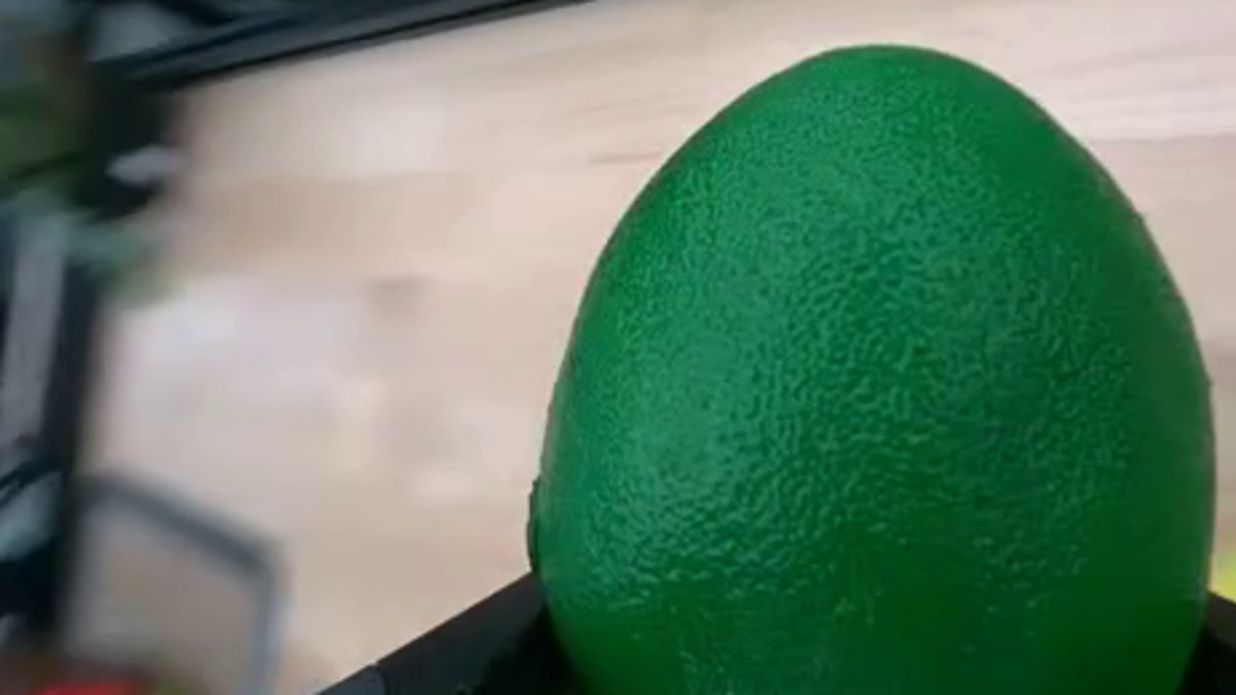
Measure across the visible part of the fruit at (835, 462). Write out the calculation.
Physical size ≈ 6.0 cm
Endpoints: (550, 419), (1211, 520)
Apparent size = √((1211 − 550)² + (520 − 419)²) = 669 px
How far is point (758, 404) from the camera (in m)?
0.067
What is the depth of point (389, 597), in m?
0.381
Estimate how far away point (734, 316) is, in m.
0.068
